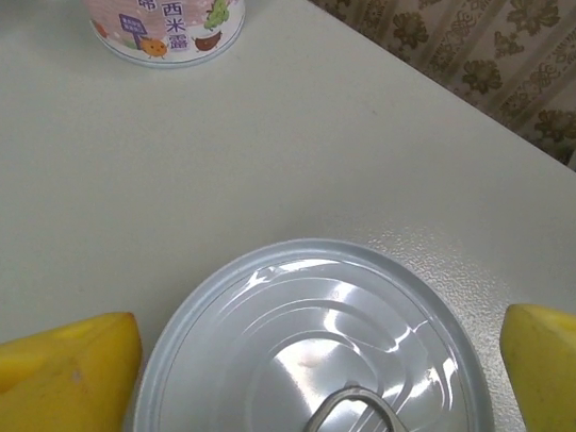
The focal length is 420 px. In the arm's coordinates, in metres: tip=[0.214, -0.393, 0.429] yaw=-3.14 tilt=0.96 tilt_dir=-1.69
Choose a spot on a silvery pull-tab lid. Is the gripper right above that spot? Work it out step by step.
Silvery pull-tab lid: pixel (309, 346)
Spot straight below the gripper: (295, 351)
Offset right in the picture: about 0.005 m
Offset up in the picture: about 0.002 m
Picture right, in the arm's axes = (cos(yaw), sin(yaw)) = (cos(-3.14), sin(-3.14)) = (-1.000, -0.002)
Picture up, in the arm's axes = (-sin(yaw), cos(yaw)) = (0.002, -1.000)
Move = offset right * picture right + offset up * picture up = 0.005 * (-1.000, -0.002) + 0.002 * (0.002, -1.000) = (-0.005, -0.002) m
Goal = tip + move = (0.214, -0.393) + (-0.005, -0.002) = (0.209, -0.395) m
Distance to move = sqrt((-0.005)^2 + (-0.002)^2) = 0.005 m
Lined up (within 0.02 m)? 0.005 < 0.02, so yes
